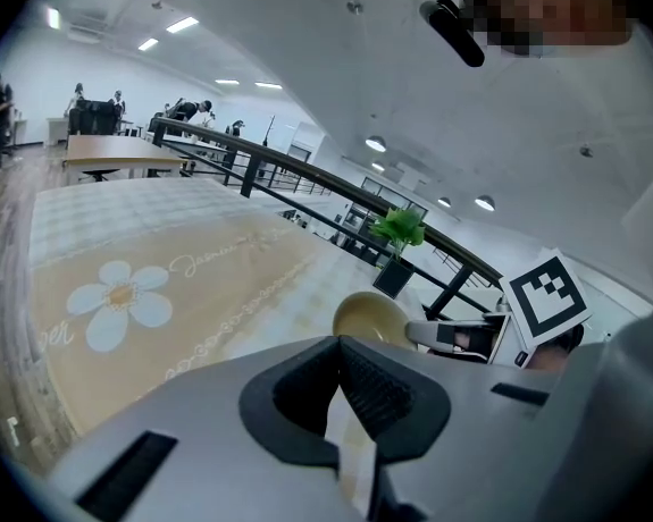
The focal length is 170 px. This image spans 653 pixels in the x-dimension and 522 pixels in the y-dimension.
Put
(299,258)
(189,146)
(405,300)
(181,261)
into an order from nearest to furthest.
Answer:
1. (181,261)
2. (299,258)
3. (405,300)
4. (189,146)

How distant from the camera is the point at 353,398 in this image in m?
0.09

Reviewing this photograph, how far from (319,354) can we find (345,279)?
0.45 m

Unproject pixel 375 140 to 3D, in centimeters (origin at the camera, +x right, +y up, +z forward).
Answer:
(108.5, 274.5, 330.9)

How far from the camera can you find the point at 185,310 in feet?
0.74

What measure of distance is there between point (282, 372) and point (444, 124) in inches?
175.78

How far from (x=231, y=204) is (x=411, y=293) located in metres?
0.82

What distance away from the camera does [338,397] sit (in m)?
0.22

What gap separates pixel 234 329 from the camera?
0.805ft

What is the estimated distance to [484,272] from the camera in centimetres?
75.2

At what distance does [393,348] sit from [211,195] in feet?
2.65

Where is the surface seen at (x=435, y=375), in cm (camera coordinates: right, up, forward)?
(4.5, -4.9, 5.8)

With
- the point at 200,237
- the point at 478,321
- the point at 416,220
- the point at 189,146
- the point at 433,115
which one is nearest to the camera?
the point at 478,321

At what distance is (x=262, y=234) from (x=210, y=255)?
0.21 metres

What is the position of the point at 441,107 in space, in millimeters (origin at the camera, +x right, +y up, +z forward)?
(2118, 2876, 2137)

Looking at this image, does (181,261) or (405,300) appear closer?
(181,261)

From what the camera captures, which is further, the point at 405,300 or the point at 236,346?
the point at 405,300

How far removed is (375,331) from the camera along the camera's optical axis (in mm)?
214

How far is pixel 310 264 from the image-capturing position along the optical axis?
515 mm

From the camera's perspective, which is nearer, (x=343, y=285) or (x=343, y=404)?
(x=343, y=404)

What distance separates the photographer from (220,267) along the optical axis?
340mm

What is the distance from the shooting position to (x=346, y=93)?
9.101 ft

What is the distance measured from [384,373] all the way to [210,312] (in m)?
0.28
